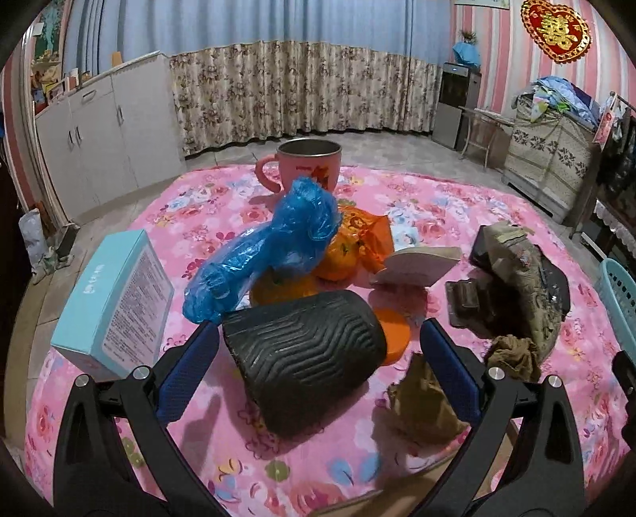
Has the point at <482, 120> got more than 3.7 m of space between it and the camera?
Nope.

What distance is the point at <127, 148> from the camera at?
1.05 m.

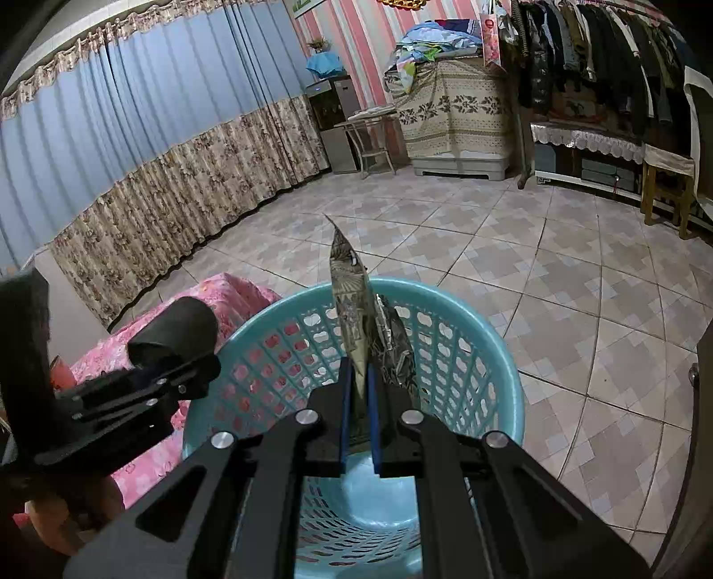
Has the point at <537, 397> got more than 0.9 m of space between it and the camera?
Nope.

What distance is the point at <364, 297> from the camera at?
0.13 m.

